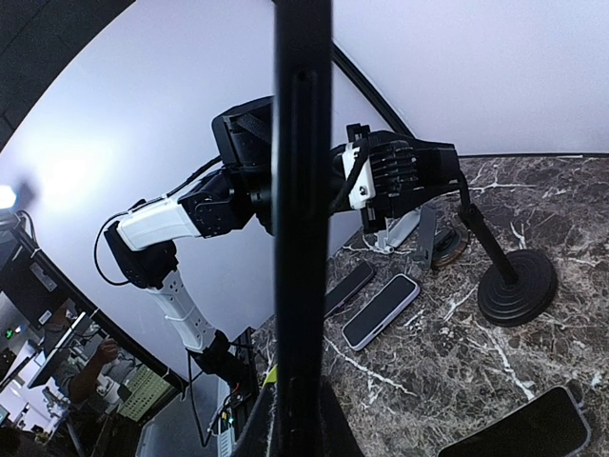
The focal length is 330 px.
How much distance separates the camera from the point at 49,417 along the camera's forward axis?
8.133ft

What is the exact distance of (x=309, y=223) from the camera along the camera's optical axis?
0.149ft

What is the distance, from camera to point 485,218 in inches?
19.67

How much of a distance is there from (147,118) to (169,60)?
0.562 feet

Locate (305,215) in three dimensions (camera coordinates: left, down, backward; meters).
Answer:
(-0.001, -0.002, -0.045)

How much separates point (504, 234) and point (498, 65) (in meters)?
0.297

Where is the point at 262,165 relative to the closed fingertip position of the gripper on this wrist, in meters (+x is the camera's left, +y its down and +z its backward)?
(0.031, -0.110, -0.200)

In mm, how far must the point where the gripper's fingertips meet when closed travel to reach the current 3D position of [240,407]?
617

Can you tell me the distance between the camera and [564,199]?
37.3 cm

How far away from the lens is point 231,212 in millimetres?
331

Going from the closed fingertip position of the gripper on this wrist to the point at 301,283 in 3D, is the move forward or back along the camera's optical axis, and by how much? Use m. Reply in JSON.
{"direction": "back", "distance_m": 0.045}

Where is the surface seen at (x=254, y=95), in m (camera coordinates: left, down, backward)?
(0.111, -0.357, -0.820)

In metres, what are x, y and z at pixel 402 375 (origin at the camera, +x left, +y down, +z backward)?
(-0.145, 0.198, -0.397)

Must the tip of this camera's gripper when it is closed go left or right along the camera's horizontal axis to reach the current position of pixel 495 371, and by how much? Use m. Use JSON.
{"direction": "right", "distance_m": 0.223}

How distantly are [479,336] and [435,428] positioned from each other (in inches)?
5.01

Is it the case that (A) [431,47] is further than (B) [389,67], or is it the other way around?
(B) [389,67]

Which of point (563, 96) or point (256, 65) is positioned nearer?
point (563, 96)

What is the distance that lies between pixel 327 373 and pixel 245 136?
16.33 inches

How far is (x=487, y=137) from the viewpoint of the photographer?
0.620 metres

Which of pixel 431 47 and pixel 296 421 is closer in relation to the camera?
pixel 296 421

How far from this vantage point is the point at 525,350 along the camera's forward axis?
281mm

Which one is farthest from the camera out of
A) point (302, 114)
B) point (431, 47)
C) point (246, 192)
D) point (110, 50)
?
point (110, 50)

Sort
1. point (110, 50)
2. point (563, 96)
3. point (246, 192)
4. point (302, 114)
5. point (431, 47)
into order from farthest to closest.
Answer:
1. point (110, 50)
2. point (431, 47)
3. point (563, 96)
4. point (246, 192)
5. point (302, 114)

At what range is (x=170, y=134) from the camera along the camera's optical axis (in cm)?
79.2

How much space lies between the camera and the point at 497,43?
411 mm

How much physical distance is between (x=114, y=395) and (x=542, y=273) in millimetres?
1645

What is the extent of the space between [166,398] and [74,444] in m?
3.004
